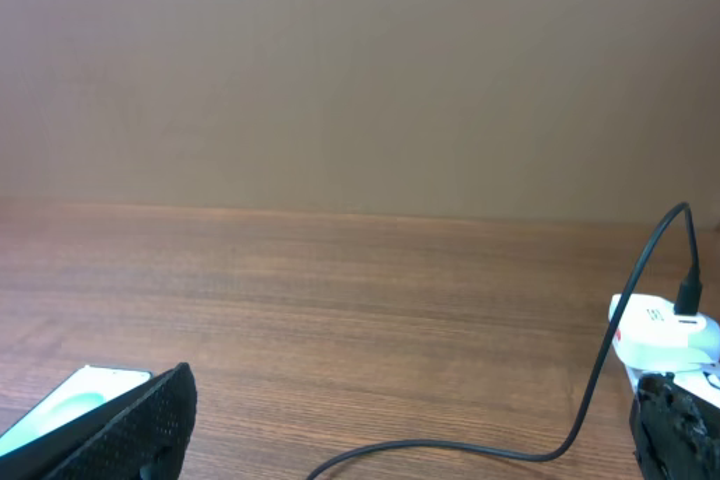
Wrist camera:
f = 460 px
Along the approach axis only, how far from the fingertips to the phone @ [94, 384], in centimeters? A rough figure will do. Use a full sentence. Moving straight along its axis, the tool tip reaches the level of the phone @ [94, 384] after 20 cm.
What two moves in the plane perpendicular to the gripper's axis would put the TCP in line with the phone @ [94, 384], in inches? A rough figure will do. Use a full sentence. The alignment correction needed for the phone @ [94, 384] in the tool frame is 10 in to the left and 7 in down.
